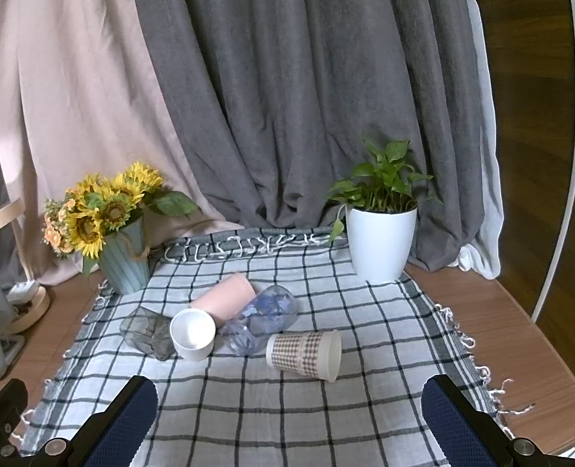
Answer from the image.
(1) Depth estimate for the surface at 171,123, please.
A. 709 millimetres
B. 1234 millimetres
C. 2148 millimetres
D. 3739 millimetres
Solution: A. 709 millimetres
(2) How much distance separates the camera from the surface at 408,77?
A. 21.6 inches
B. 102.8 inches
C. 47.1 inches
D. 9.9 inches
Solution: A. 21.6 inches
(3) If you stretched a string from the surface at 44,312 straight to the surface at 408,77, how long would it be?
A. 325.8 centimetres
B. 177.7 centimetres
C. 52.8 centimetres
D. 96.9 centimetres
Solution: D. 96.9 centimetres
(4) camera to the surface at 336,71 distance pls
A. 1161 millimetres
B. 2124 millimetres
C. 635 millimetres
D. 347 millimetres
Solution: C. 635 millimetres
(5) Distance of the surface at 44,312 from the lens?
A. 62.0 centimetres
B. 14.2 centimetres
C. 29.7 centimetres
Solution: A. 62.0 centimetres
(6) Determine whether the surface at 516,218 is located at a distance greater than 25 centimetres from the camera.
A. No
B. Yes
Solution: B. Yes
